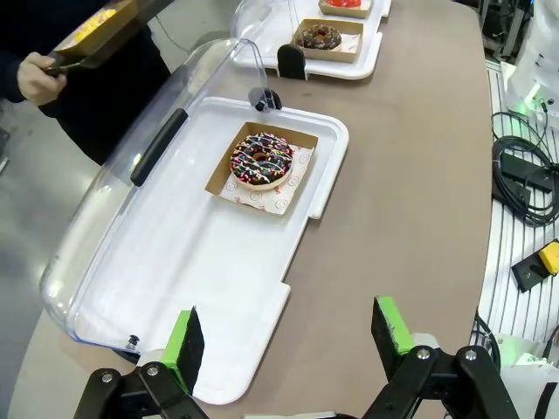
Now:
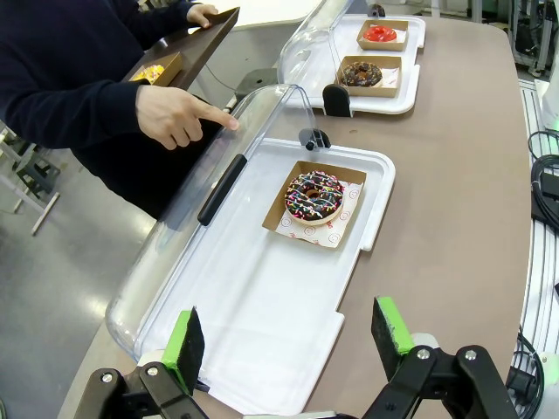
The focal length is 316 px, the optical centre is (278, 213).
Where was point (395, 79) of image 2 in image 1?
[355, 45]
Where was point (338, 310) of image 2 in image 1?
[284, 281]
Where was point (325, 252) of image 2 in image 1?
[271, 219]
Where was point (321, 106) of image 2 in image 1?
[275, 67]
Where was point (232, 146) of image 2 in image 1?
[175, 100]
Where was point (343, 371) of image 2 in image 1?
[289, 346]
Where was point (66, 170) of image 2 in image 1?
[16, 134]
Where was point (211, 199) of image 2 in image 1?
[146, 157]
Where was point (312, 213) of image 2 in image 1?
[258, 177]
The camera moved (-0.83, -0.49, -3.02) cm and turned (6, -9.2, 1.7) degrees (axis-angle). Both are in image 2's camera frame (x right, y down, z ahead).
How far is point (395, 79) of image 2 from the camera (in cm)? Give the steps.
Same point in image 1: (355, 45)
Lens distortion: too large to triangulate
Depth by eye ≈ 63.7 cm
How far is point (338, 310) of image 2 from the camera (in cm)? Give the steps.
Same point in image 1: (284, 281)
Lens distortion: small
With the camera's turn undone = (284, 281) rotated by (-6, 9.2, -1.7) degrees = (339, 317)
Parallax in y = 317 - 310 = 7 px, too small to triangulate
Depth by eye ≈ 42.6 cm
